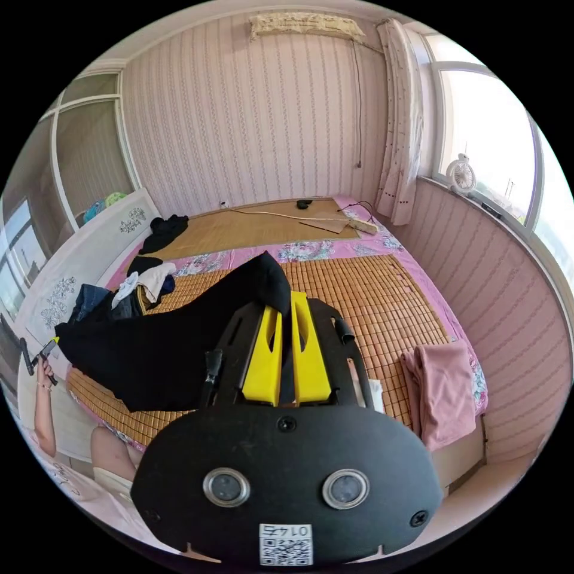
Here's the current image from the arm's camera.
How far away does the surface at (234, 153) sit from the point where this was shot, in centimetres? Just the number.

128.3

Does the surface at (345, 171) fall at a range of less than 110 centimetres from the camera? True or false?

False

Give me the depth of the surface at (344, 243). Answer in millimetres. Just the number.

1009

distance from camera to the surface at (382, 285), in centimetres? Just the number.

74.0

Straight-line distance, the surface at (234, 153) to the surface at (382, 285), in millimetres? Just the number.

1765

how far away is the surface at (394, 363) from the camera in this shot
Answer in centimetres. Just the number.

48.9

